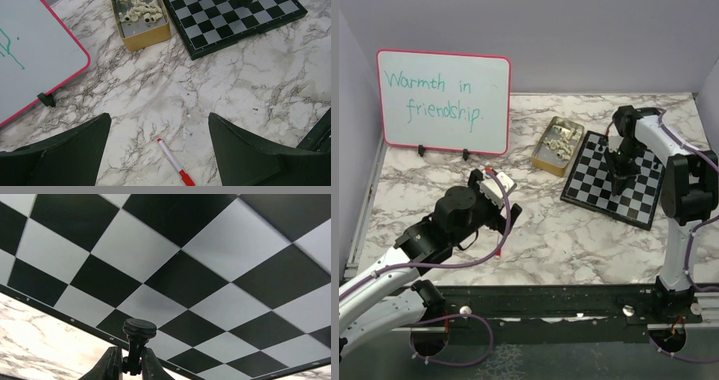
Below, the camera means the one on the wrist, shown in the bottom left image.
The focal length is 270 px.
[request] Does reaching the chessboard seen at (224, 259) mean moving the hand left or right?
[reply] Right.
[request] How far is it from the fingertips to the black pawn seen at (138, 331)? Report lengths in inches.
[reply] Approx. 0.8 inches.
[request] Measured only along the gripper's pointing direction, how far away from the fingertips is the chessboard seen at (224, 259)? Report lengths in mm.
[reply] Approx. 16 millimetres.
